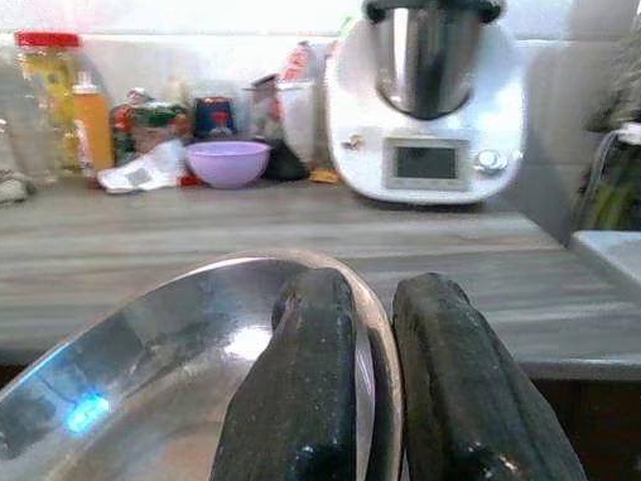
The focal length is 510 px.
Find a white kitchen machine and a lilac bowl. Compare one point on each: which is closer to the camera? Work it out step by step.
White kitchen machine: at (424, 92), depth ≈ 72.3 cm
Lilac bowl: at (227, 162), depth ≈ 79.7 cm
Depths: 72.3 < 79.7
Closer: white kitchen machine
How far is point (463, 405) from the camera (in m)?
0.06
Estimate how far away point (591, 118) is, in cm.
90.6
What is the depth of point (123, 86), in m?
0.94
